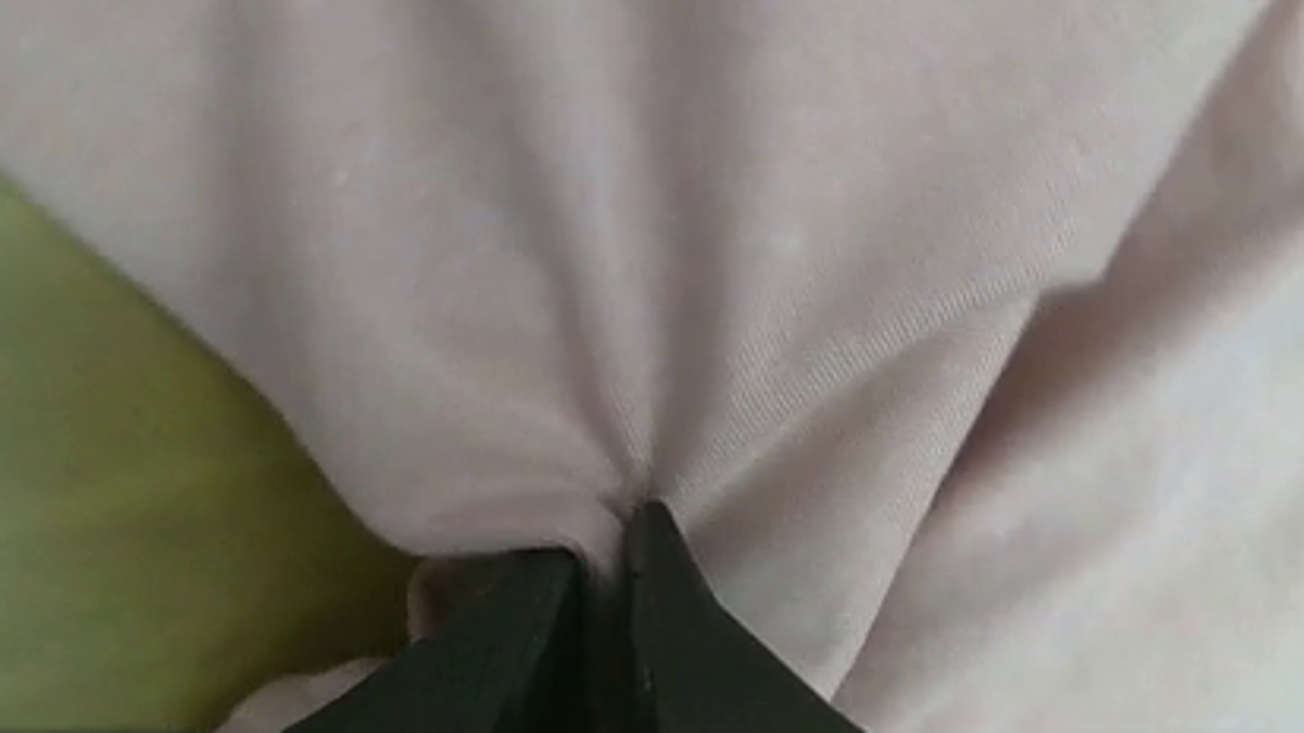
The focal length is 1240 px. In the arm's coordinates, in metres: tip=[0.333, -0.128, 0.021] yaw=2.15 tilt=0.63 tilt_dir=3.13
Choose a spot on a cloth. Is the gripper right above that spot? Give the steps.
Cloth: at (989, 102)
Where the gripper would land: (591, 508)
Error right in the picture ≈ 0.043 m
Error up in the picture ≈ 0.049 m
Picture right, in the arm's axes = (cos(yaw), sin(yaw)) = (cos(2.15), sin(2.15)) = (-0.547, 0.837)
Picture up, in the arm's axes = (-sin(yaw), cos(yaw)) = (-0.837, -0.547)
Move = error right × picture right + error up × picture up = 0.043 × (-0.547, 0.837) + 0.049 × (-0.837, -0.547) = (-0.065, 0.009) m
Target = tip + move = (0.333, -0.128) + (-0.065, 0.009) = (0.268, -0.119) m
Length of the move = √((-0.065)² + 0.009²) = 0.066 m
Lined up (within 0.02 m)? 0.066 ≥ 0.02, so no
